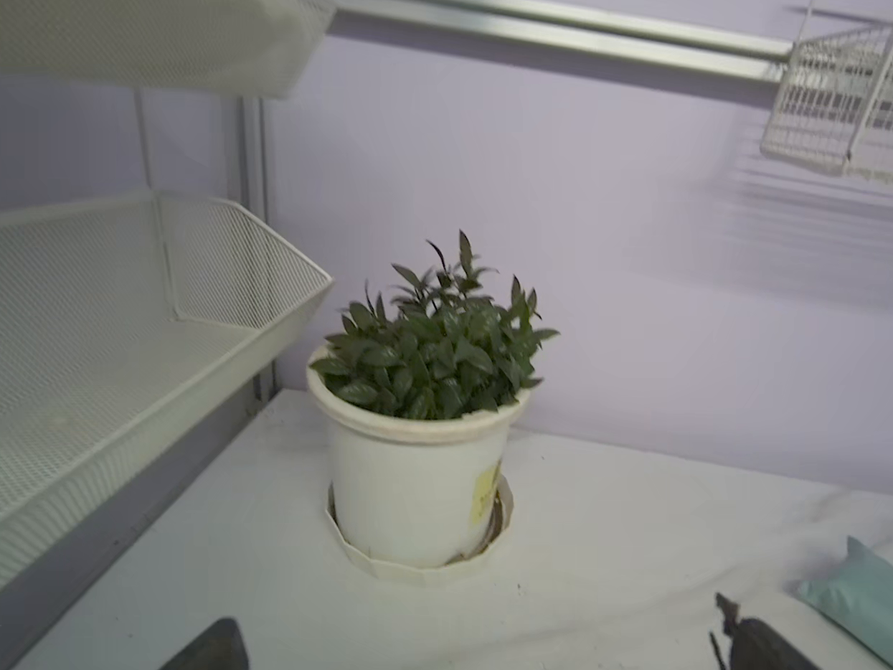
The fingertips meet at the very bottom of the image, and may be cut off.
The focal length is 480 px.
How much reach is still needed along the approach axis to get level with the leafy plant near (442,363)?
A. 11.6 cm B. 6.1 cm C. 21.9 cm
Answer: C
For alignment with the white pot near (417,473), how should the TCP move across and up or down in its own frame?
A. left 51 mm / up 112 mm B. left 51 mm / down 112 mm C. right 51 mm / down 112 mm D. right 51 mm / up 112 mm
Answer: B
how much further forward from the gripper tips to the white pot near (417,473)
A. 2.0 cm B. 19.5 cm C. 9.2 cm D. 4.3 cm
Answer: B
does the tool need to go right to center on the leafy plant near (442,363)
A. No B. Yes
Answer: A
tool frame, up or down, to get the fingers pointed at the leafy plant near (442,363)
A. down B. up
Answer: A
